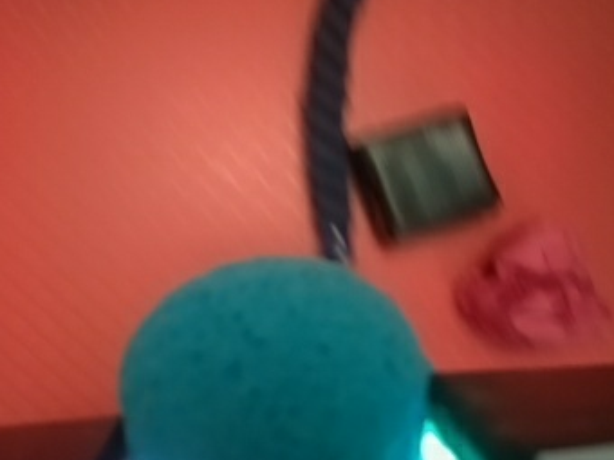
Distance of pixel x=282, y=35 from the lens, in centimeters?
Pixel x=282, y=35 sits about 23.6 centimeters away.
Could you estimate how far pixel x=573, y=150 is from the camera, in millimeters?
Maybe 244 millimeters.
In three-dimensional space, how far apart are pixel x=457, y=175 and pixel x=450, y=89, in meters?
It comes to 0.041 meters.
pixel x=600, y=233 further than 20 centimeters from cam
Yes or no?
Yes.
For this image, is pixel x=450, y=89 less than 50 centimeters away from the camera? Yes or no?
Yes.
